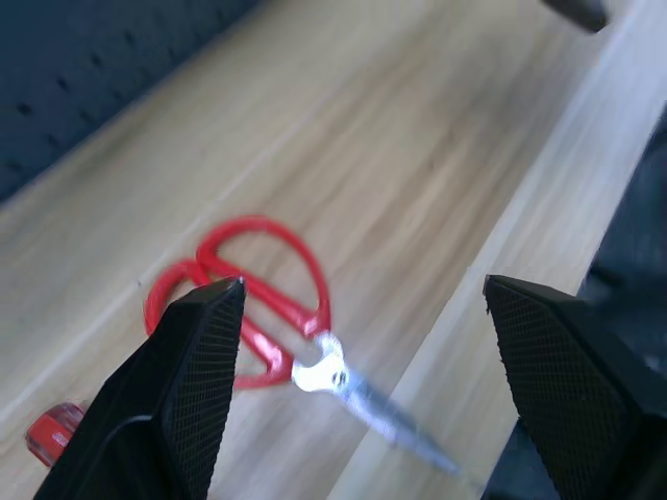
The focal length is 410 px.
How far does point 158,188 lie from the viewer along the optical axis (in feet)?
0.792

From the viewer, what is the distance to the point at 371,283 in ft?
0.722

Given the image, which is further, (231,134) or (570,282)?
(231,134)

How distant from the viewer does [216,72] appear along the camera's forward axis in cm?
28.1

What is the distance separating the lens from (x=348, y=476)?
18.2cm

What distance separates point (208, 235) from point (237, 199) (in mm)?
29

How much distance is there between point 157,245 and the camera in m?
0.226

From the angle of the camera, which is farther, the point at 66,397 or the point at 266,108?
the point at 266,108

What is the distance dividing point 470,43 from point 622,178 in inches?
5.64

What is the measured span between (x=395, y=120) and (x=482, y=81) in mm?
73

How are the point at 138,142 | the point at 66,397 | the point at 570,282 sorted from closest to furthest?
the point at 66,397 < the point at 570,282 < the point at 138,142

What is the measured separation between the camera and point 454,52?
297mm

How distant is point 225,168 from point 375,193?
92 millimetres

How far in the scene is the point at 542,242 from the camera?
0.764ft

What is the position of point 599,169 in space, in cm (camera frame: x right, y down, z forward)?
(16.7, -5.2, 25.5)

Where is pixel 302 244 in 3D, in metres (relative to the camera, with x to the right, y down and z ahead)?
(-0.017, -0.004, 0.225)

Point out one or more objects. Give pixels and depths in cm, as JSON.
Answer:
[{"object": "red-handled scissors", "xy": [281, 299], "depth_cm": 21.1}]

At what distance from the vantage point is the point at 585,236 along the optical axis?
0.770 feet
